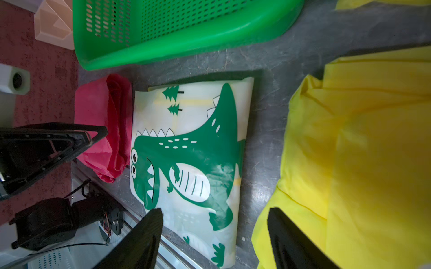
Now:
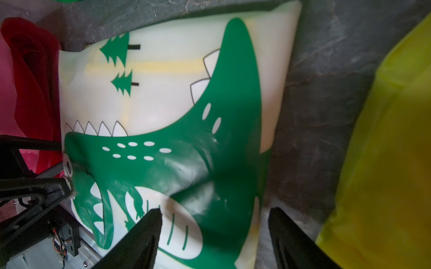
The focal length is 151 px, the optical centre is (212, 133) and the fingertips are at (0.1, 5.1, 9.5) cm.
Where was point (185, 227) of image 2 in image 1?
[201, 182]
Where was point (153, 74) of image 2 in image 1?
[189, 105]
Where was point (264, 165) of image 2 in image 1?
[241, 148]
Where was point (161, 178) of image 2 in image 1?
[190, 157]
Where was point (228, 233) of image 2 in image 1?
[223, 183]
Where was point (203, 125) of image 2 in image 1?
[212, 128]
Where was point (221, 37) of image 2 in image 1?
[220, 90]
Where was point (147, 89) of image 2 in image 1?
[186, 112]
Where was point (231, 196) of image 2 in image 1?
[224, 163]
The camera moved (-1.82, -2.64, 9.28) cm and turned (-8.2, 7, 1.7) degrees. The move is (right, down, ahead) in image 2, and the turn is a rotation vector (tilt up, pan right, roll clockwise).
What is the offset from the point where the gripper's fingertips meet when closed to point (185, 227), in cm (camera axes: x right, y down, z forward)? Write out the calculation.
Same point in image 1: (201, 182)
Lens distortion: small
With the camera's turn undone = (201, 182) rotated by (8.2, -7, -1.7) degrees = (184, 160)
Disparity in y = 160 − 227 = -67 px
Pixels from centre = 160 − 133 = 27 px
Depth = (focal length × move down − pixels from centre × move ahead) ÷ disparity = (151 × (-2.64) − 27 × 9.28) ÷ (-67) = (-398.64 − 250.56) ÷ (-67) = -649.2 ÷ (-67) = 9.7 cm
Right of the camera ≈ -1.7 cm
Down from the camera ≈ 5.7 cm
From the fingertips = (right, down, depth) − fingertips = (-1.7, 5.7, 9.7) − (0.1, 5.1, 9.5) = (-1.8, 0.6, 0.2) cm
Would closing now pinch that exact spot? yes
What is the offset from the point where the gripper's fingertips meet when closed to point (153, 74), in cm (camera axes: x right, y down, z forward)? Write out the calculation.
Same point in image 1: (189, 105)
Lens distortion: small
With the camera's turn undone = (189, 105) rotated by (8.2, -7, -1.7) degrees = (167, 82)
Disparity in x = 167 − 153 = 14 px
Pixels from centre = 167 − 212 = -45 px
Depth = (focal length × move right − pixels from centre × move ahead) ÷ disparity = (151 × (-1.82) − (-45) × 9.28) ÷ 14 = (-274.82 − (-417.6)) ÷ 14 = 142.78 ÷ 14 = 10.2 cm
Right of the camera ≈ -4.0 cm
Down from the camera ≈ -3.7 cm
From the fingertips = (right, down, depth) − fingertips = (-4.0, -3.7, 10.2) − (0.1, 5.1, 9.5) = (-4.1, -8.8, 0.7) cm
Would closing now pinch that exact spot? no
